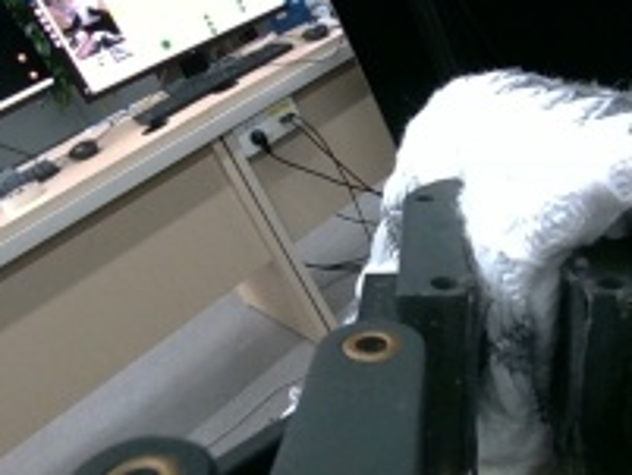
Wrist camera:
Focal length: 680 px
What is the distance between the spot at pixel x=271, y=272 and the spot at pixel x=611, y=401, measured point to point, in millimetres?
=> About 1882mm.
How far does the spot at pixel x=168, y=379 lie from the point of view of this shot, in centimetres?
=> About 226.5cm.
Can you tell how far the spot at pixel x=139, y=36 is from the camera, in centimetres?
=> About 189.2cm.
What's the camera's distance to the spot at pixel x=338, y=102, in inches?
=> About 69.8in.
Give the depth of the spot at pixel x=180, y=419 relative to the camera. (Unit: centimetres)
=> About 204.4cm.
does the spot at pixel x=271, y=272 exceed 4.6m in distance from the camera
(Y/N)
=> N.
